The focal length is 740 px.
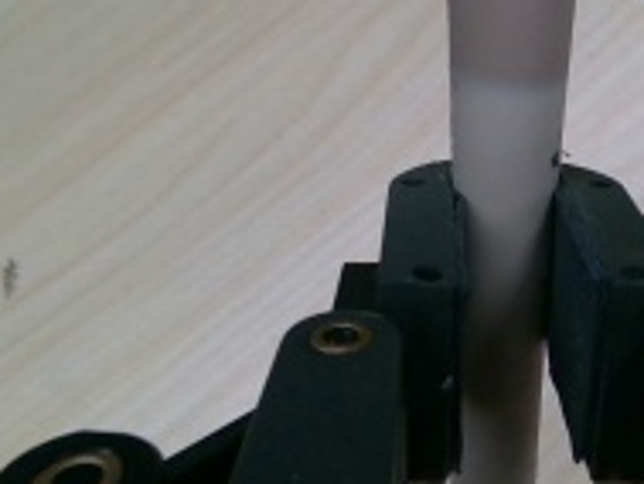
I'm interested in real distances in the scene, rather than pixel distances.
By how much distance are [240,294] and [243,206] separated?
0.03 metres

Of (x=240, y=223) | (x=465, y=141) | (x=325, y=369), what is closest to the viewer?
(x=325, y=369)

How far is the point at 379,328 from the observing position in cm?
7.6

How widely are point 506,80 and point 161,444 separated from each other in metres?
0.20

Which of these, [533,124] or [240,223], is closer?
[533,124]

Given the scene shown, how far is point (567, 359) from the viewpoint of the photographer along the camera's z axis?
3.52 inches

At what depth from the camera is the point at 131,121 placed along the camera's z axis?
0.31 m

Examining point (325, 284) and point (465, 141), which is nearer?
point (465, 141)

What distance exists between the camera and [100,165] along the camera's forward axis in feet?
1.01

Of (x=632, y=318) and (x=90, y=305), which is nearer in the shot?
(x=632, y=318)

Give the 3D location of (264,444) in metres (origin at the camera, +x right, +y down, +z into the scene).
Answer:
(-0.004, 0.016, 0.062)

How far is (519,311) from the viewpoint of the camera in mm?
98

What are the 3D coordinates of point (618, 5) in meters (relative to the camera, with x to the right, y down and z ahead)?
(0.109, -0.088, 0.258)

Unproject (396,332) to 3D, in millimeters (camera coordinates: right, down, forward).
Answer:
(8, 9, 75)

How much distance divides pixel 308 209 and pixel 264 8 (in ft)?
0.34

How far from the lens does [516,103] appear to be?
3.34 inches

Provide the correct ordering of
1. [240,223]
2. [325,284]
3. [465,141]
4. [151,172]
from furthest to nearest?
1. [151,172]
2. [240,223]
3. [325,284]
4. [465,141]

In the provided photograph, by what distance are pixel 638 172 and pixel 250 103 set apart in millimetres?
150

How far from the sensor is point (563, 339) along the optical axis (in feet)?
0.30

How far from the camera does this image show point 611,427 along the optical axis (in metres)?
0.08

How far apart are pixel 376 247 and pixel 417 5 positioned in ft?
0.35

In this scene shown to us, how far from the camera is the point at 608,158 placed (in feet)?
0.77

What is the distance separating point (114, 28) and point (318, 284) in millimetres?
165
